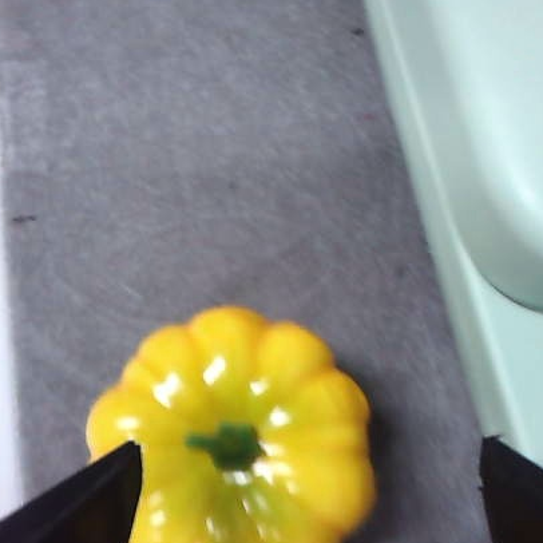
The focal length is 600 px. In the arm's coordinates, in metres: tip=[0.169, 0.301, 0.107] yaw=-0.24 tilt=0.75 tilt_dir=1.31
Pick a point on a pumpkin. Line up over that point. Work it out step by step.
Pumpkin: at (230, 451)
Spot straight below the gripper: (310, 479)
Error right in the picture: about -0.021 m
Error up in the picture: about 0.007 m
Picture right, in the arm's axes = (cos(yaw), sin(yaw)) = (cos(-0.24), sin(-0.24)) = (0.971, -0.238)
Picture up, in the arm's axes = (-sin(yaw), cos(yaw)) = (0.238, 0.971)
Move = error right * picture right + error up * picture up = -0.021 * (0.971, -0.238) + 0.007 * (0.238, 0.971) = (-0.019, 0.012) m
Target = tip + move = (0.169, 0.301) + (-0.019, 0.012) = (0.150, 0.313) m
Length of the move = sqrt((-0.019)^2 + 0.012^2) = 0.022 m
Already lined up (within 0.02 m)? 0.022 >= 0.02, so no
